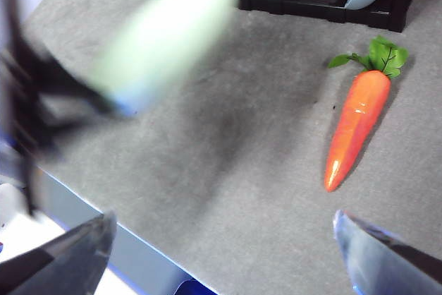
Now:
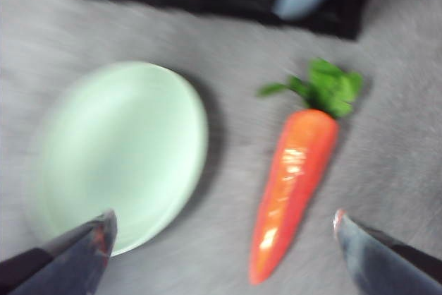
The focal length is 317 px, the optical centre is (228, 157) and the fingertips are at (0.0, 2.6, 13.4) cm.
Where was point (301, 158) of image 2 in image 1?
[364, 103]
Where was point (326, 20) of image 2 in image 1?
[381, 14]
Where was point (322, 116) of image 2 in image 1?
[379, 74]
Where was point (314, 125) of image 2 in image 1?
[373, 80]
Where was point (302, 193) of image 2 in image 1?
[363, 128]
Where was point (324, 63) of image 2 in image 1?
[381, 38]
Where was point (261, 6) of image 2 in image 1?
[329, 4]
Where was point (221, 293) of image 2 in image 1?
[300, 200]
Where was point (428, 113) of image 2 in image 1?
out of view
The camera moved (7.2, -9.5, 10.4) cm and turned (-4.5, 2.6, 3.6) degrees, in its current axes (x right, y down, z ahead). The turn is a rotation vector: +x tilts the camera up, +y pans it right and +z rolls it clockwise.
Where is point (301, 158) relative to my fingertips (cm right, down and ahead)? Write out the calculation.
Match in image 1: (364, 103)
Lens distortion: small
With the camera's turn undone = (364, 103) rotated by (4.5, -2.6, -3.6) degrees = (345, 70)
Disparity in y = 70 - 158 = -88 px
Pixels from centre = 70 - 157 = -87 px
Depth = (focal length · move down - pixels from centre · move ahead) / disparity = (317 · (-9.5) - (-87) · 10.4) / (-88) = (-3011.5 - (-904.8)) / (-88) = -2106.7 / (-88) = 23.9 cm
Right of the camera = (x - centre x) · depth / focal length = (301 - 228) · 23.9 / 317 = 5.5 cm
Down from the camera = (y - centre y) · depth / focal length = (158 - 157) · 23.9 / 317 = 0.1 cm
Offset = (right, down, depth) - fingertips = (5.5, 0.1, 23.9) - (0.0, 2.6, 13.4) = (5.5, -2.5, 10.5) cm
Between the fingers? no
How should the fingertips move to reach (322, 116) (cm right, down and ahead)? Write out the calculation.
Match in image 1: (379, 74)
Lens distortion: small
With the camera's turn undone = (379, 74) rotated by (4.5, -2.6, -3.6) degrees = (359, 40)
Disparity in y = 40 - 116 = -76 px
Pixels from centre = 40 - 157 = -117 px
Depth = (focal length · move down - pixels from centre · move ahead) / disparity = (317 · (-9.5) - (-117) · 10.4) / (-76) = (-3011.5 - (-1216.8)) / (-76) = -1794.7 / (-76) = 23.6 cm
Right of the camera = (x - centre x) · depth / focal length = (322 - 228) · 23.6 / 317 = 7.0 cm
Down from the camera = (y - centre y) · depth / focal length = (116 - 157) · 23.6 / 317 = -3.1 cm
Offset = (right, down, depth) - fingertips = (7.0, -3.1, 23.6) - (0.0, 2.6, 13.4) = (7.0, -5.7, 10.2) cm
Between the fingers? no
